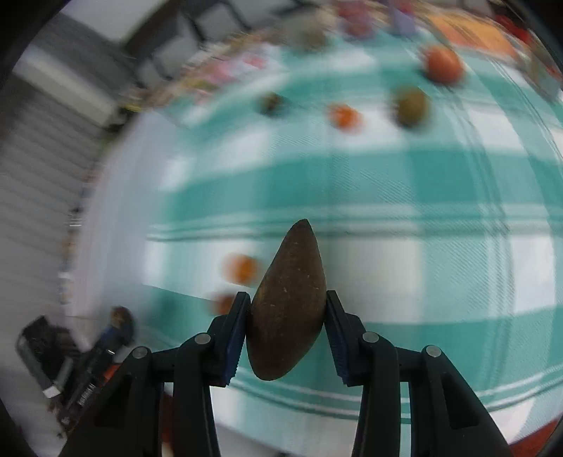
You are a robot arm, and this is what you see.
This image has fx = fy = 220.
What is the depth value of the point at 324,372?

Around 6.6in.

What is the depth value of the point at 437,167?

Around 6.6in.

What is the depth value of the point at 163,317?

Around 10.8in.

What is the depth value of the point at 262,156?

Around 10.5in.

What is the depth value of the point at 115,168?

Around 18.1in.

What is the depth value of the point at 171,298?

Around 10.8in.

